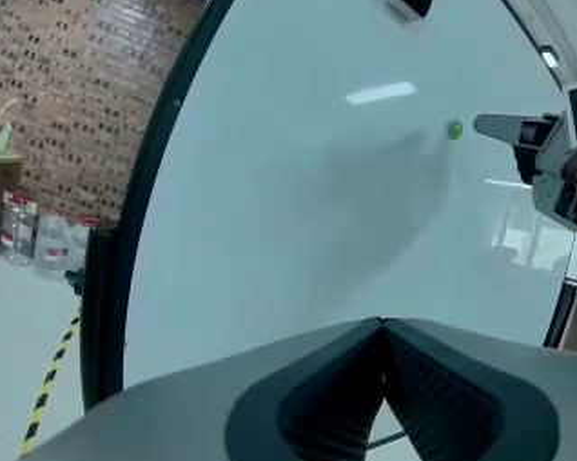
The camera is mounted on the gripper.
**camera distance: the spot at [160, 293] less than the spot at [374, 191]? Reply YES or NO.**
YES.

**Distance of the green magnet at [456, 133] relative to the spot at [138, 167], in centimetres?**
The distance is about 39cm.

**i need the depth for the green magnet at [456, 133]
Measure in centimetres.**
About 33cm from the camera.

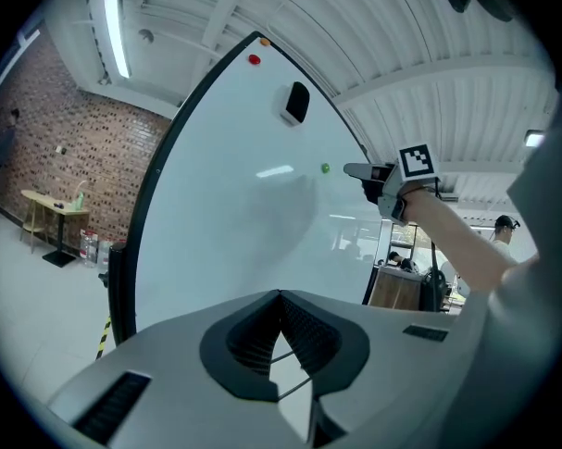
**camera distance: the spot at [275, 222] less than the magnet at [326, 168]? Reply YES or NO.**
YES.

**Distance of the magnet at [326, 168] relative to the spot at [183, 166], in centimetres?**
The distance is about 36cm.

**i need the depth for the spot at [362, 114]
Measure in centimetres.**
About 139cm from the camera.

